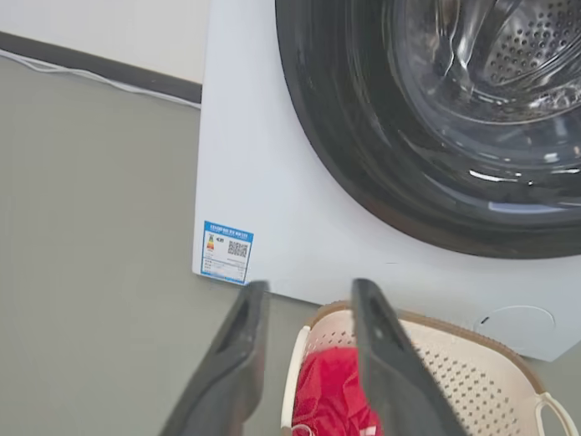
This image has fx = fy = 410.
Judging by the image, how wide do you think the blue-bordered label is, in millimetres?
75 mm
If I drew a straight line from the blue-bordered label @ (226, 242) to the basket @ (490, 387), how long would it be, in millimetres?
413 mm
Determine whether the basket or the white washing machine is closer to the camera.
The white washing machine
